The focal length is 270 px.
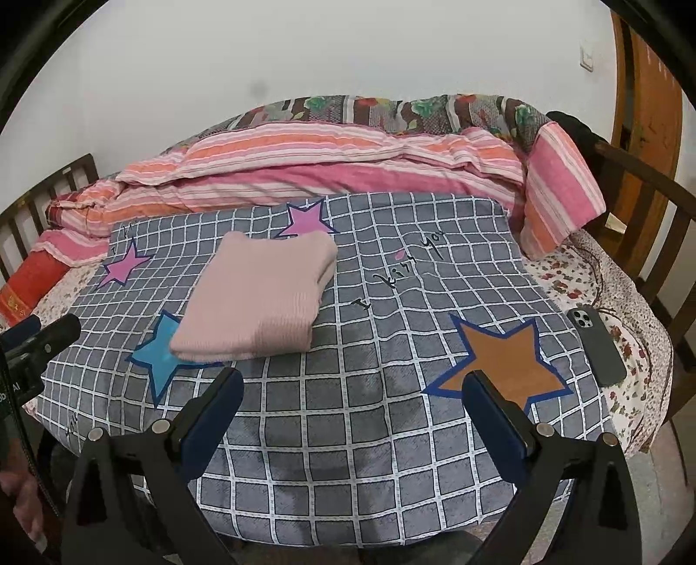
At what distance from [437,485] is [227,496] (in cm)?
20.8

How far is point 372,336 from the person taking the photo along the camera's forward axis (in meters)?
0.315

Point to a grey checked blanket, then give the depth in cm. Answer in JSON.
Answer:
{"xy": [370, 412], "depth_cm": 24.8}

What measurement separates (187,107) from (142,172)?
0.945 feet

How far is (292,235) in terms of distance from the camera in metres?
0.514

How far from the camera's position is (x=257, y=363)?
0.287 m

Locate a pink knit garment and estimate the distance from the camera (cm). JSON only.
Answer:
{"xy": [260, 296], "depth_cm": 31.3}

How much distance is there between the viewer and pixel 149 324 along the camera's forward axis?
13.18 inches

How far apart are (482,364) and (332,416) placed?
6.96 inches

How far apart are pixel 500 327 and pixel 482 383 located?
0.266m

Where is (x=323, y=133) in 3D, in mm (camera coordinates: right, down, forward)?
(-67, -372, 528)

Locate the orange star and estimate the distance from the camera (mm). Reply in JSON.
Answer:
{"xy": [500, 365], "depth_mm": 275}

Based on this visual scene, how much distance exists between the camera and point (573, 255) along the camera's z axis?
0.471 m

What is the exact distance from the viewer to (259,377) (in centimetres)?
27.4

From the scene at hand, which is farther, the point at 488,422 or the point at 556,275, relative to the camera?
the point at 556,275

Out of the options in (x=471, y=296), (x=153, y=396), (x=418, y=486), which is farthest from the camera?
(x=471, y=296)

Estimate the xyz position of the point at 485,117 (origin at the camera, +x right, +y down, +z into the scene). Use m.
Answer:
(0.320, -0.433, 0.485)

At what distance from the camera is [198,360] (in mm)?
277

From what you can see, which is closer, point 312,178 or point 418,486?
point 418,486

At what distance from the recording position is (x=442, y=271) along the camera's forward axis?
1.414 ft

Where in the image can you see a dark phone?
(596, 343)
